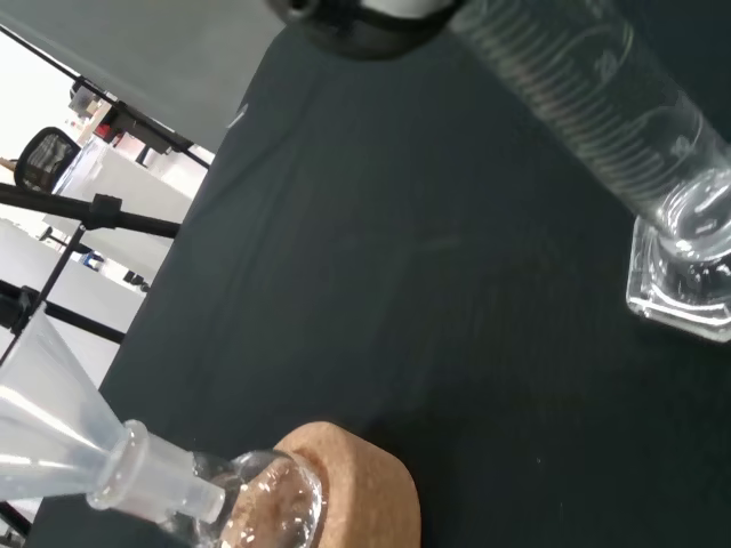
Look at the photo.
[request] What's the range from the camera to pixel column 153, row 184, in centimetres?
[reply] around 281.4 cm
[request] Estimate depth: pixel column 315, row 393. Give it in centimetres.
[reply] around 33.1 cm
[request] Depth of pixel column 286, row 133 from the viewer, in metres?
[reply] around 0.638 m
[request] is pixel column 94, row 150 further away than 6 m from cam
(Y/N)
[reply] N
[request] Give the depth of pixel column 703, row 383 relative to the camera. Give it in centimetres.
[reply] around 17.6 cm
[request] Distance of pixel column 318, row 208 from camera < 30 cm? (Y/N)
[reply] N
